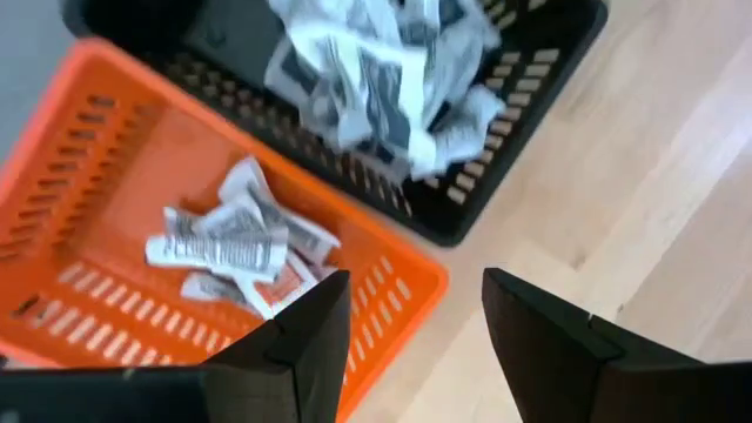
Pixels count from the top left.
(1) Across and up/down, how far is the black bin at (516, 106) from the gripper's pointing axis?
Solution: right by 46 mm, up by 44 mm
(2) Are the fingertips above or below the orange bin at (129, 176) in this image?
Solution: below
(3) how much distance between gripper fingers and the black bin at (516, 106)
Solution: approximately 91 mm
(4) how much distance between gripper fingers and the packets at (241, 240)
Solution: approximately 99 mm
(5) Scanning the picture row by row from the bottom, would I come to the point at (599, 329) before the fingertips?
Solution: yes
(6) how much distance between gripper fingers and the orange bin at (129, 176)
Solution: approximately 145 mm
